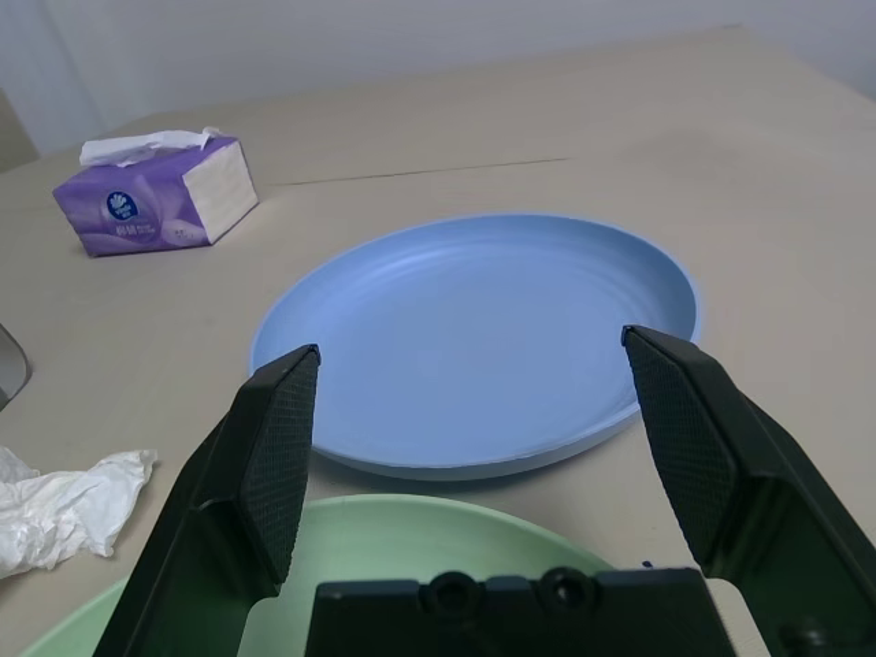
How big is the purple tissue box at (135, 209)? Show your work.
Real size ≈ 14.5 cm
Edges: (72, 224), (250, 182)
Apparent size = √((250 − 72)² + (224 − 182)²) = 183 px
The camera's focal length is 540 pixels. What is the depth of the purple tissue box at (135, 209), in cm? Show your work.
Depth = focal length × real size / apparent size = 540 × 14.5 / 183 = 42.8 cm
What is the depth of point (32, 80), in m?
1.06
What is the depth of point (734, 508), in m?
0.08
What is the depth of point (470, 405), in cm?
21.2
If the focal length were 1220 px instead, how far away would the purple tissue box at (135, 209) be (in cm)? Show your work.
Depth = focal length × real size / apparent size = 1220 × 14.5 / 183 = 96.7 cm
